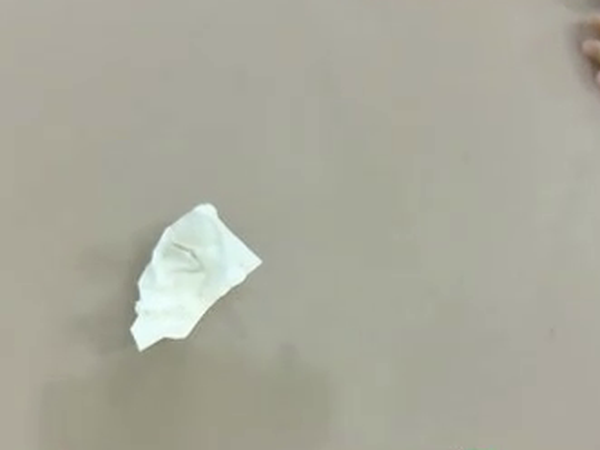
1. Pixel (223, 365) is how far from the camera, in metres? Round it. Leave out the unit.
0.36
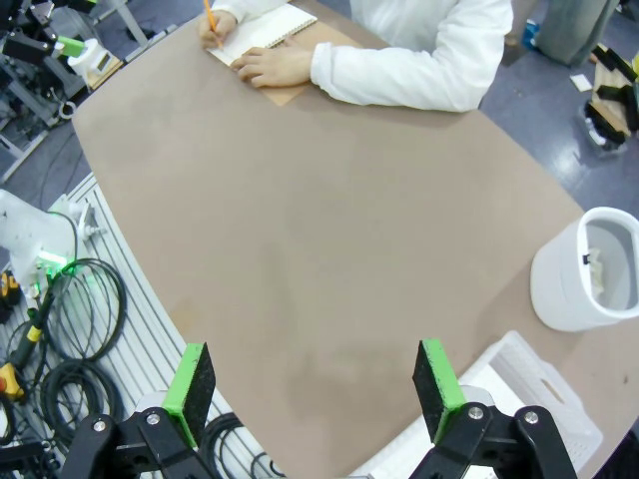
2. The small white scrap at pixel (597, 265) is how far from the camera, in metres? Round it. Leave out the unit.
0.42
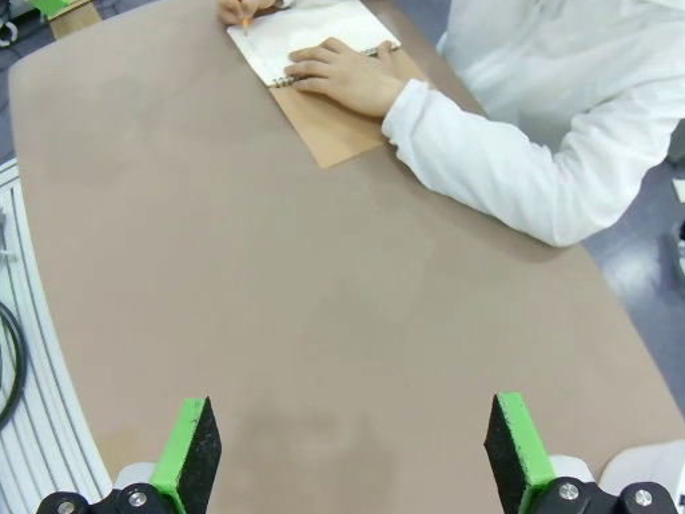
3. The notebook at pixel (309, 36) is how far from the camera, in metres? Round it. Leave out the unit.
0.64
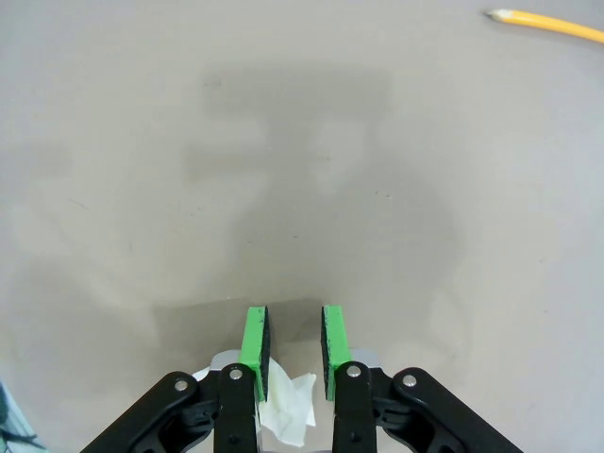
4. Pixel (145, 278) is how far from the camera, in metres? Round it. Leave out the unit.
0.15
